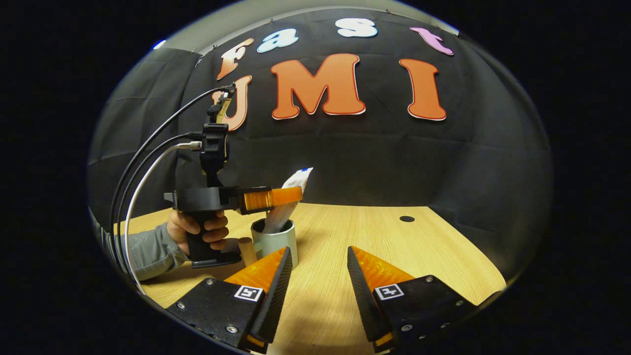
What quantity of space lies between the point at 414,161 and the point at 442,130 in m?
0.197

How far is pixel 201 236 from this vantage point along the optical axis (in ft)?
0.532

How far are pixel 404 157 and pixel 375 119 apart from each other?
7.65 inches

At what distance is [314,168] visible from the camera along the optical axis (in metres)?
0.646

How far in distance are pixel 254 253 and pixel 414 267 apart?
299 mm

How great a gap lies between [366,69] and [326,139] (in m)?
0.377

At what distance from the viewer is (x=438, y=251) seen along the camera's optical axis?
0.826 feet

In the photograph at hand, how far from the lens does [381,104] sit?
480mm

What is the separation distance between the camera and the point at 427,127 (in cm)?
45.5

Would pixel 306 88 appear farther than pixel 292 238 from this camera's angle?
Yes

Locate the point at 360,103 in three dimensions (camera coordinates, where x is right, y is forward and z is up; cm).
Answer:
(16.0, 50.2, 32.6)

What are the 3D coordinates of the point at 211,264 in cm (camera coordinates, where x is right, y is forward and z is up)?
(-14.8, 15.7, -13.2)

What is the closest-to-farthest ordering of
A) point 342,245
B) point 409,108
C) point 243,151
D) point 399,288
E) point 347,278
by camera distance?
point 399,288, point 347,278, point 342,245, point 409,108, point 243,151

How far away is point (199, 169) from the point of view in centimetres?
73.4

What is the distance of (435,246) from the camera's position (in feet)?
0.913

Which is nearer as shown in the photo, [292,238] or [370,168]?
[292,238]

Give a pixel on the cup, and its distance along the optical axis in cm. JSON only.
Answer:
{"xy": [274, 241], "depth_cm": 23.3}

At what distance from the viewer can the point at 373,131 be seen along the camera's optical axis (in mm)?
530
